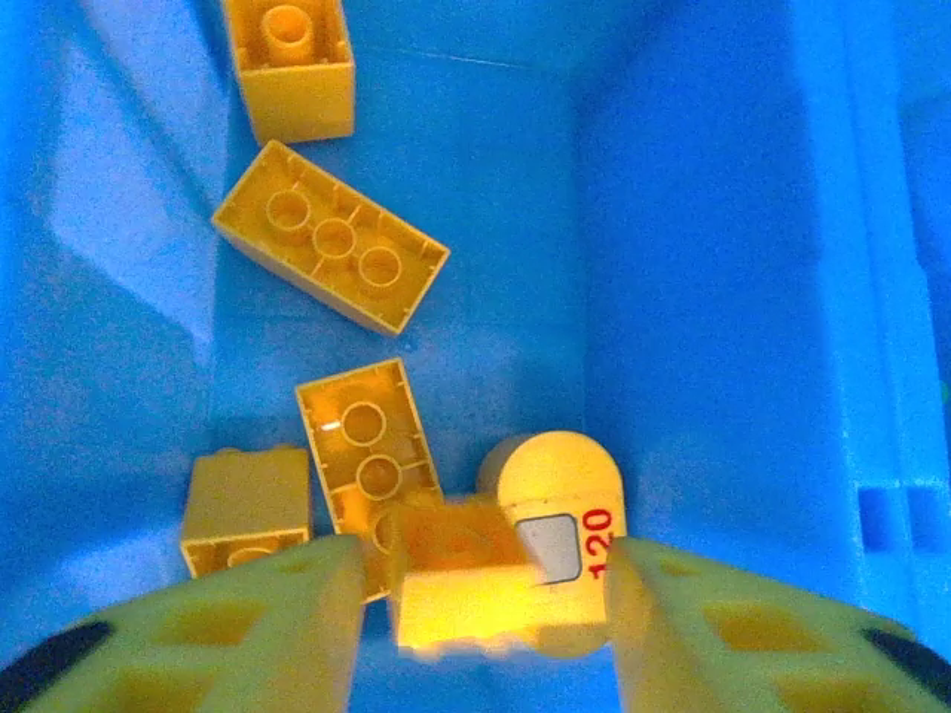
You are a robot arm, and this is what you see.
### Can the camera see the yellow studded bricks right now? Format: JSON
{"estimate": true}

